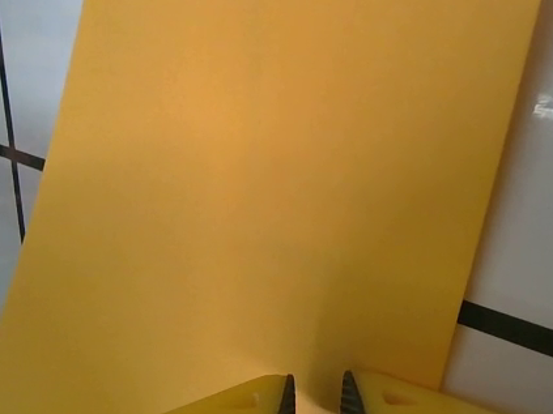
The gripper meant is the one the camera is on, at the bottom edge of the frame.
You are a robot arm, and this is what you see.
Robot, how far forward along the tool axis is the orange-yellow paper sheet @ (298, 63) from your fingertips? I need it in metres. 0.019 metres in the pointing direction.
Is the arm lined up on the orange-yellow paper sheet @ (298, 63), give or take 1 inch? No.
